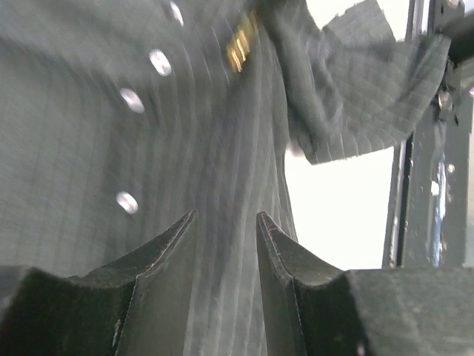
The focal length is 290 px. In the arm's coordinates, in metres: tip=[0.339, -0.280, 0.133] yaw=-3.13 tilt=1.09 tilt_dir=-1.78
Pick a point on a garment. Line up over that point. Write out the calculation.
Garment: at (196, 135)
Where the gripper would land: (181, 223)
Error right in the picture ~ 0.008 m
Error up in the picture ~ 0.076 m
Picture right, in the arm's axes = (cos(yaw), sin(yaw)) = (cos(-3.13), sin(-3.13)) = (-1.000, -0.012)
Picture up, in the arm's axes = (-sin(yaw), cos(yaw)) = (0.012, -1.000)
Move = error right * picture right + error up * picture up = 0.008 * (-1.000, -0.012) + 0.076 * (0.012, -1.000) = (-0.007, -0.076) m
Target = tip + move = (0.339, -0.280) + (-0.007, -0.076) = (0.332, -0.356) m
Distance to move = sqrt((-0.007)**2 + (-0.076)**2) = 0.076 m
Lined up to begin with (within 0.02 m)? 0.076 >= 0.02, so no
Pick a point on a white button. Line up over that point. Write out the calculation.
White button: at (158, 59)
Where the gripper would land: (181, 223)
Error right in the picture ~ -0.027 m
Error up in the picture ~ 0.140 m
Picture right, in the arm's axes = (cos(yaw), sin(yaw)) = (cos(-3.13), sin(-3.13)) = (-1.000, -0.012)
Picture up, in the arm's axes = (-sin(yaw), cos(yaw)) = (0.012, -1.000)
Move = error right * picture right + error up * picture up = -0.027 * (-1.000, -0.012) + 0.140 * (0.012, -1.000) = (0.029, -0.140) m
Target = tip + move = (0.339, -0.280) + (0.029, -0.140) = (0.368, -0.420) m
Distance to move = sqrt(0.029**2 + (-0.140)**2) = 0.143 m
Lined up to begin with (within 0.02 m)? 0.143 >= 0.02, so no
